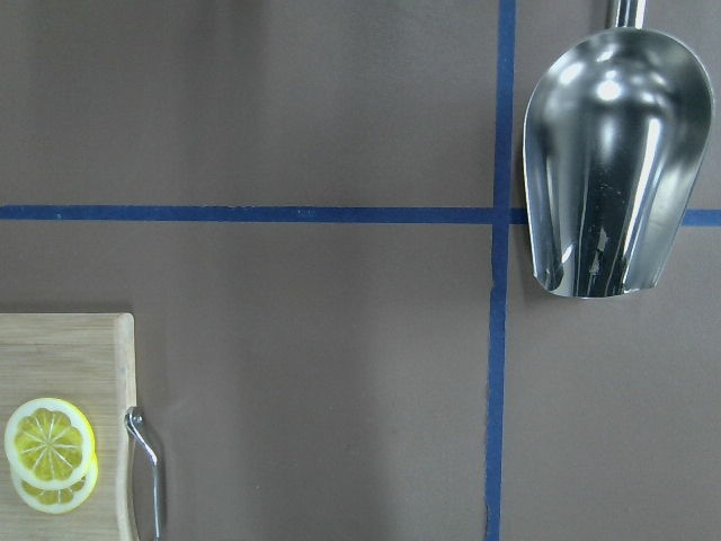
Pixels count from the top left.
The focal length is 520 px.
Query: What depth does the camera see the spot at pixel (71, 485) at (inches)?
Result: 12.9 inches
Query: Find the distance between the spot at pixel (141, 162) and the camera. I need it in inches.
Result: 13.4 inches
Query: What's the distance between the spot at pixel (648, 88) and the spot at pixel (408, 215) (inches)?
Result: 5.8 inches
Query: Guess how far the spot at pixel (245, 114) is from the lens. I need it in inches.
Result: 13.1 inches
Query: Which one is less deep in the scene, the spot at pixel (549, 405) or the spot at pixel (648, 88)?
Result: the spot at pixel (648, 88)
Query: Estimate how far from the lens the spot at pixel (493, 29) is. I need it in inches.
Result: 12.4 inches
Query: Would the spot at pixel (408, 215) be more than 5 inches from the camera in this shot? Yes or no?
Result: yes
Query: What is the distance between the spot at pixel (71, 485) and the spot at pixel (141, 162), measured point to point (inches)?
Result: 8.3 inches
